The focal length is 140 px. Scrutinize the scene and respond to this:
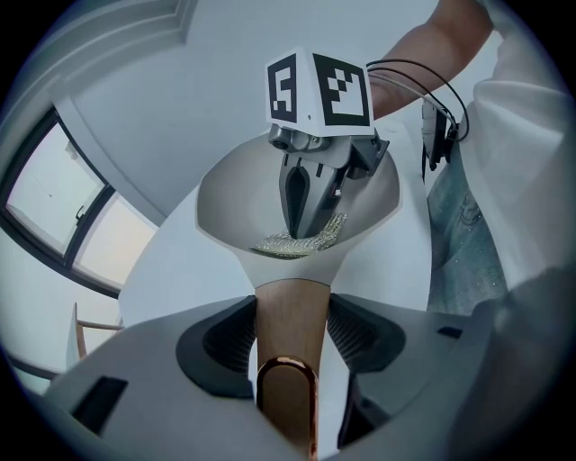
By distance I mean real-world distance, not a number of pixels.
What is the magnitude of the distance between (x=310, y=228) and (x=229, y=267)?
152 mm

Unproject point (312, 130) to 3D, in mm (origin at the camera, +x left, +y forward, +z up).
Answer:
(-16, 84, 71)

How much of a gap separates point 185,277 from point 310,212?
0.27 meters

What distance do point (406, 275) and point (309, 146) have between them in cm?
21.0

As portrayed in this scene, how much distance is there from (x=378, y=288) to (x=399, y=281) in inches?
1.31

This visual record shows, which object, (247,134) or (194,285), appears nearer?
(194,285)

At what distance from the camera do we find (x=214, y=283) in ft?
0.67

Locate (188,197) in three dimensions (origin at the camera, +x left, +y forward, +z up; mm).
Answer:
(326, 373, 102)

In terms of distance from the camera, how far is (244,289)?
0.19 metres

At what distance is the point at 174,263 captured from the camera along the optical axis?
24.7 cm

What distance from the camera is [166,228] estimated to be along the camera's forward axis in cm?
32.4

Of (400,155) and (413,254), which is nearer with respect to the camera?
(413,254)

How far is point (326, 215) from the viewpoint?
159 mm

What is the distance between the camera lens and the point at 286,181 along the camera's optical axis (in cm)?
18.1

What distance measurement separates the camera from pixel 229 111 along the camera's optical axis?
33.39 inches

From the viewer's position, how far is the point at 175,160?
85.4cm

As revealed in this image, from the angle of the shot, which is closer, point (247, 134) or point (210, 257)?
point (210, 257)

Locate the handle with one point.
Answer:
(291, 315)
